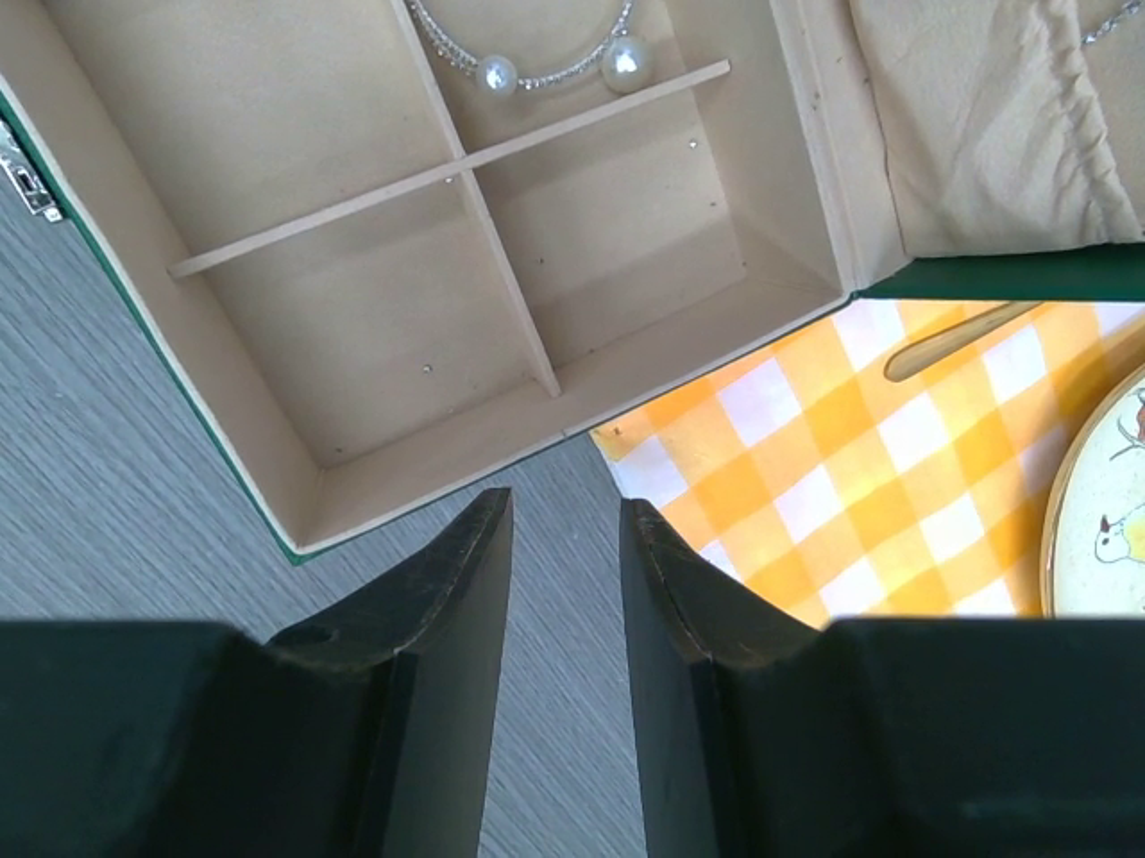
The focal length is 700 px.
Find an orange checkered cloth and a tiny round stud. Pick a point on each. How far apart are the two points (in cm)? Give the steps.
Orange checkered cloth: pixel (845, 490), depth ~ 28.1 cm
Tiny round stud: pixel (627, 63), depth ~ 20.4 cm
Offset in the image plane ~ 16.2 cm
Depth offset = 28.1 - 20.4 = 7.7 cm
Total distance = sqrt(offset in the image plane**2 + depth offset**2) = sqrt(16.2**2 + 7.7**2) = 17.9 cm
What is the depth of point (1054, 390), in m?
0.292
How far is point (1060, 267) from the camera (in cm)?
15.9
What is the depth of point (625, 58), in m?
0.204
